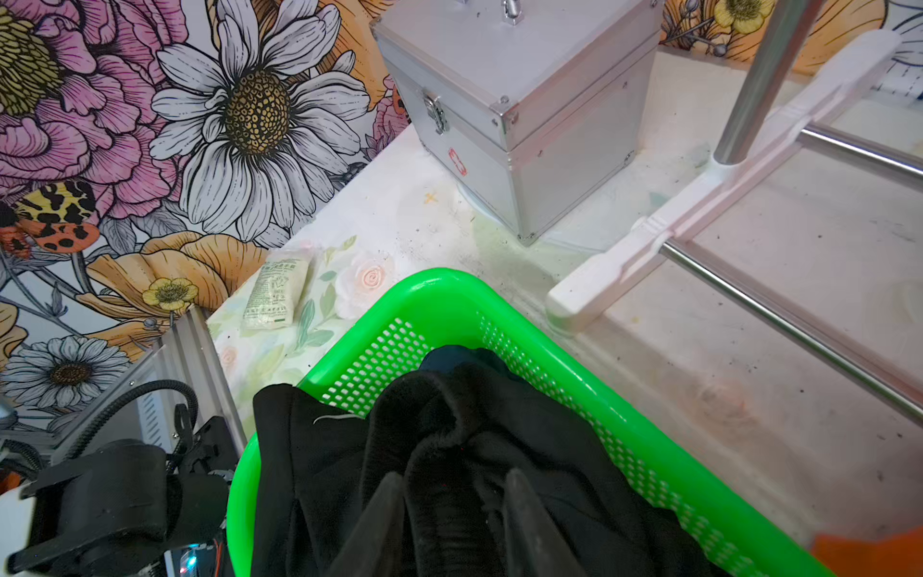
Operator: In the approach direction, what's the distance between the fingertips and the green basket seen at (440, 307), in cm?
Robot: 20 centimetres
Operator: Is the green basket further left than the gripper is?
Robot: yes
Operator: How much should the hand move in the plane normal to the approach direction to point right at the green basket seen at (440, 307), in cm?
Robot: left by 1 centimetre; down by 5 centimetres
